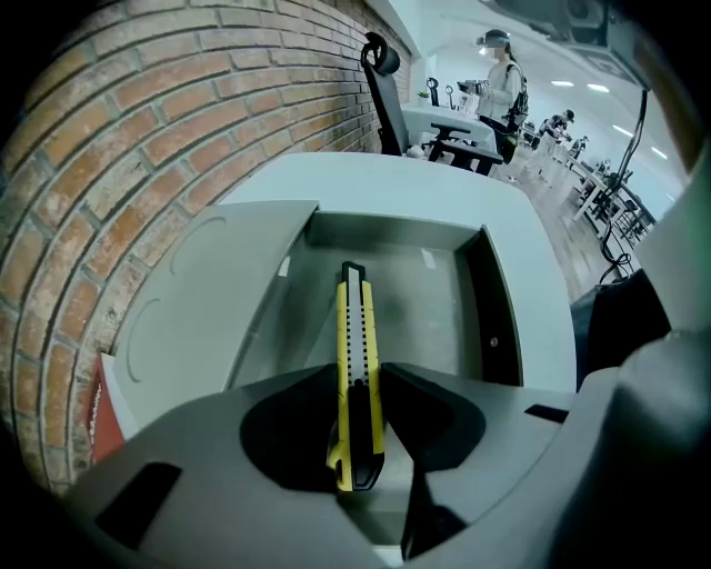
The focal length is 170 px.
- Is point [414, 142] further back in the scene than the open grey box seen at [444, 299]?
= yes
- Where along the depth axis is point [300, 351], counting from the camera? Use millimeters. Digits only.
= 117
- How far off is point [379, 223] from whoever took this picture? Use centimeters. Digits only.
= 14.5
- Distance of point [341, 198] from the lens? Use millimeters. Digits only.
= 215
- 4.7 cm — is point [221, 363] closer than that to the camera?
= no
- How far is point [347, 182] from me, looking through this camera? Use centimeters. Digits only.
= 23.9
